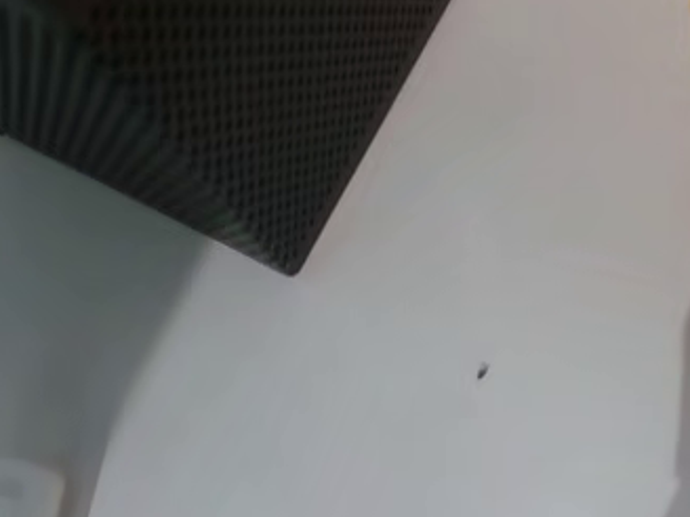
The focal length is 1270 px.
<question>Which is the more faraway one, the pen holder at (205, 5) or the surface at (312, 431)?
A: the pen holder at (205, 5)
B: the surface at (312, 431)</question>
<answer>B: the surface at (312, 431)</answer>
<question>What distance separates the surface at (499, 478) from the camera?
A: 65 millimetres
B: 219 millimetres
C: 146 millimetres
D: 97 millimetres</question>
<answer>B: 219 millimetres</answer>
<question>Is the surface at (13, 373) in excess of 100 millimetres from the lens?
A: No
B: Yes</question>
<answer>B: Yes</answer>
